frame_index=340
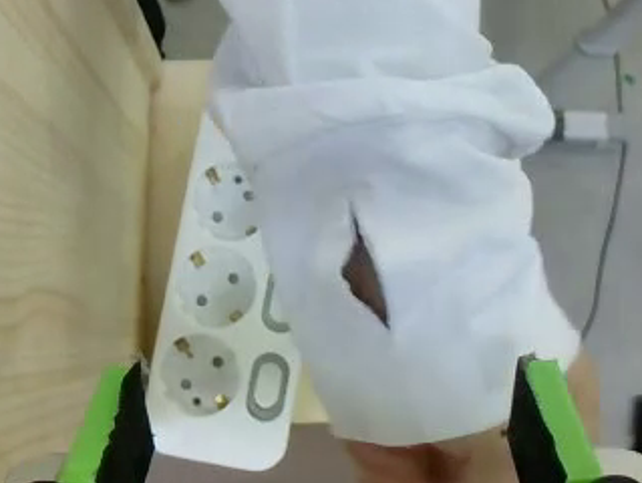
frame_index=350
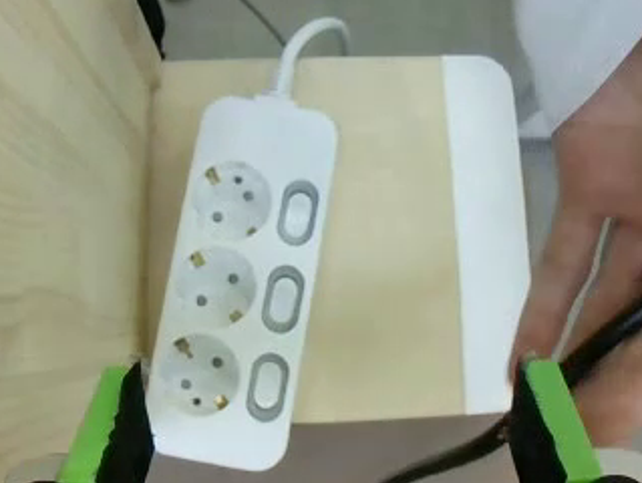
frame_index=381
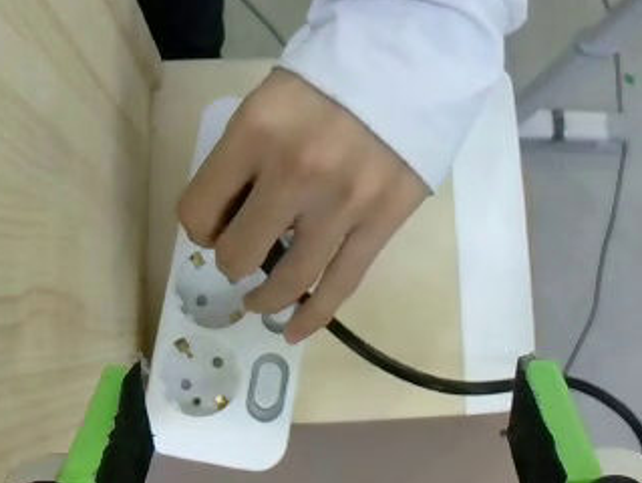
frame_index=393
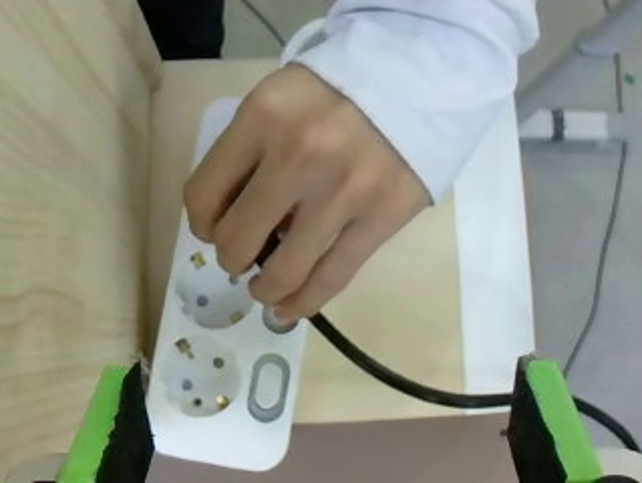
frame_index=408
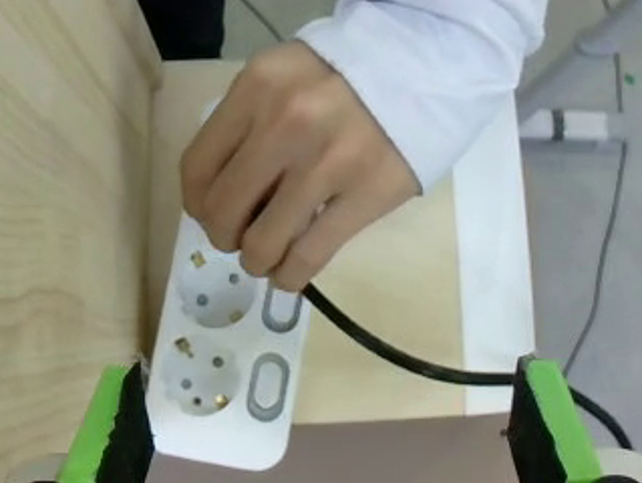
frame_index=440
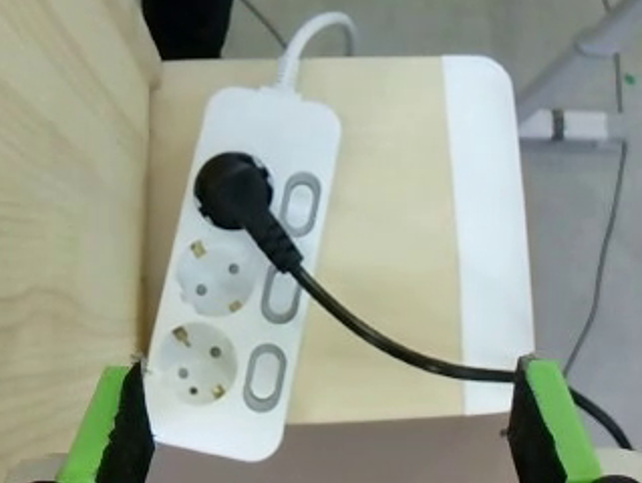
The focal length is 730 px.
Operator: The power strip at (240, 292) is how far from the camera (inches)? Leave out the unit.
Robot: 13
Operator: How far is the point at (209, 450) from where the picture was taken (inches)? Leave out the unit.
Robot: 13
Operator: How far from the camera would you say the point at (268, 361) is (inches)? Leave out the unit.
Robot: 13
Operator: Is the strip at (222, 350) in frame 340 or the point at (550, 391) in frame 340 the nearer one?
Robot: point at (550, 391) in frame 340
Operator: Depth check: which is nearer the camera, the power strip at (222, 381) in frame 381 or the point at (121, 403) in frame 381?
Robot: point at (121, 403) in frame 381
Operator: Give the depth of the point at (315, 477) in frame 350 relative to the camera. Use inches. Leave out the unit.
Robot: 16
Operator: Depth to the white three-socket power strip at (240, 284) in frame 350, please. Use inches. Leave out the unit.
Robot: 13
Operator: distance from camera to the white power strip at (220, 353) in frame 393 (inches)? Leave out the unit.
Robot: 13
